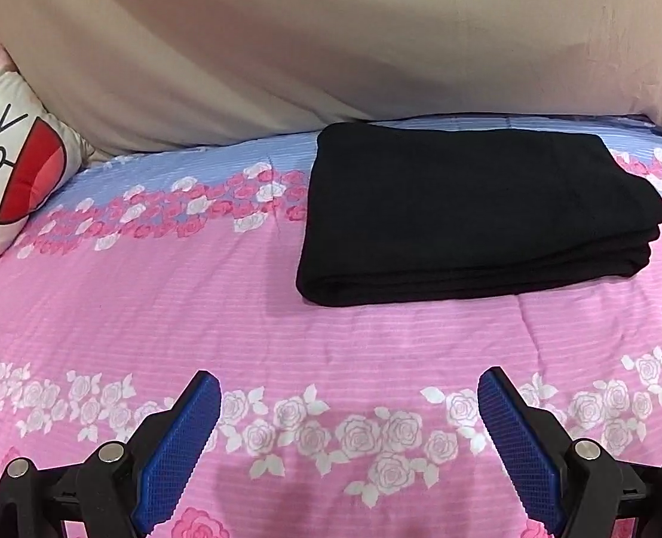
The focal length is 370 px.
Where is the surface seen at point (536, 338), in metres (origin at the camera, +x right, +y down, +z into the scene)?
(0.142, 0.048, 0.226)

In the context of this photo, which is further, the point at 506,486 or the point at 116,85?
the point at 116,85

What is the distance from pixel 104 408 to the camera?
0.760ft

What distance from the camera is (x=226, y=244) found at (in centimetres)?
35.2

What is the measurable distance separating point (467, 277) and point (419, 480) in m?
0.144

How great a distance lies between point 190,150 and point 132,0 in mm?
268

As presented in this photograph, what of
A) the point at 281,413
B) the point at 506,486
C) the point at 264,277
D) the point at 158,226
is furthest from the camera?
the point at 158,226

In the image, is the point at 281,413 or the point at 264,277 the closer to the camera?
the point at 281,413

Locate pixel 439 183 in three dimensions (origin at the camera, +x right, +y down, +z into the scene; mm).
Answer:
(89, -71, 290)

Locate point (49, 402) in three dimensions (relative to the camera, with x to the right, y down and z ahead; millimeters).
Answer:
(-248, 113, 238)

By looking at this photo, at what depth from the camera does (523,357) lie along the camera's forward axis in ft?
0.713

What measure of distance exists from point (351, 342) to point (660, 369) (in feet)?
0.769

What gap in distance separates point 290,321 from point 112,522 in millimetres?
224

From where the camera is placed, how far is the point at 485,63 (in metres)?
0.346

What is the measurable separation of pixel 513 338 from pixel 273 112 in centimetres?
41.0

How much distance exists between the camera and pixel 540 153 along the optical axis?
0.296 meters

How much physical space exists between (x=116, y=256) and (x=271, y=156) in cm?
23.6

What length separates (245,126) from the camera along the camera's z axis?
494mm

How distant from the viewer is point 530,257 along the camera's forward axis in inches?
8.97

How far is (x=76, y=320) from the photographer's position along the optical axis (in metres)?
0.307

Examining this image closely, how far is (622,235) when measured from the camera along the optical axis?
21.6cm

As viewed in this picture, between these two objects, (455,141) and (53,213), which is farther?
(53,213)

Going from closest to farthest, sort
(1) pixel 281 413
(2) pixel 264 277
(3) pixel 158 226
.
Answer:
1. (1) pixel 281 413
2. (2) pixel 264 277
3. (3) pixel 158 226
